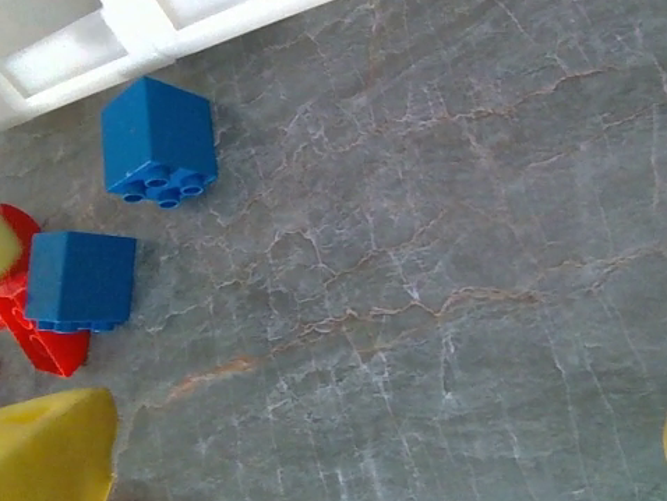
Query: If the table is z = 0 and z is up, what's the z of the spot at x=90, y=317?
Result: 0.7 inches.
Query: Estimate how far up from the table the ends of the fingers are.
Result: 2.5 inches.
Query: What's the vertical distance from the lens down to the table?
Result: 5.8 inches.
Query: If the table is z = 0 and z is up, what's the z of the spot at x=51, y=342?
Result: 0.7 inches.
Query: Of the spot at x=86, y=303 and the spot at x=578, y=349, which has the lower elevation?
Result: The spot at x=578, y=349.
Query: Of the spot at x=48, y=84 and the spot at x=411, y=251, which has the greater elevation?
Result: The spot at x=48, y=84.
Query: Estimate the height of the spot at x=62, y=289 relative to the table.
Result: 1.2 inches.
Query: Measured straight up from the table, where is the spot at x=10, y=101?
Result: 1.5 inches.
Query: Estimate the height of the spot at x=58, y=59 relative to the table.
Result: 1.6 inches.
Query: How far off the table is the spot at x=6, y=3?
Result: 1.8 inches.
